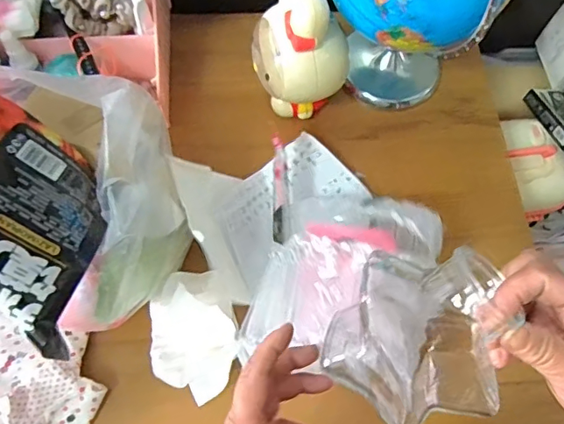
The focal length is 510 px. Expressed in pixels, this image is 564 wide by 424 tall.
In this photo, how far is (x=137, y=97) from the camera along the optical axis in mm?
492

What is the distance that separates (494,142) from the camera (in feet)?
2.130

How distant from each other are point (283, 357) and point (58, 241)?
0.671ft

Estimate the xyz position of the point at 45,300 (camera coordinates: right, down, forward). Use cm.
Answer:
(-17.6, 6.6, 39.6)

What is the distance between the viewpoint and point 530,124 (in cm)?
81.1

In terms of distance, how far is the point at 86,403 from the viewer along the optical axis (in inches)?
21.08

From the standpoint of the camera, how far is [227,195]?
590 millimetres

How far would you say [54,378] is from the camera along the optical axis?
528 mm

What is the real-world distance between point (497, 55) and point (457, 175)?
1.272 ft

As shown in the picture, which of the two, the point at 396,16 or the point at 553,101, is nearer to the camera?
the point at 396,16

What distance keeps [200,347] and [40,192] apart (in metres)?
0.240

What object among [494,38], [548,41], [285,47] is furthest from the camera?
[494,38]

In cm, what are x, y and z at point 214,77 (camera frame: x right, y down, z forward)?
(-9.3, -18.5, 70.9)

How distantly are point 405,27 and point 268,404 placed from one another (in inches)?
15.18

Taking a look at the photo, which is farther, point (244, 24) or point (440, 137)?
point (244, 24)

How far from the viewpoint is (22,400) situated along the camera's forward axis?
1.672 feet

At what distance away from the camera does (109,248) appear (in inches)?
17.69

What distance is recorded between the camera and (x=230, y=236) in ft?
1.813

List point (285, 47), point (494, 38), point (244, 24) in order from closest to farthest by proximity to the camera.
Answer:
point (285, 47)
point (244, 24)
point (494, 38)

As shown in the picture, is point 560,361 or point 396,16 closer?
point 560,361

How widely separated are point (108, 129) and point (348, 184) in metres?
0.300

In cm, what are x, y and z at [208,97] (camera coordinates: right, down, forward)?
(-9.7, -15.3, 69.3)

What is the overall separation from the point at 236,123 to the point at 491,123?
0.345 meters
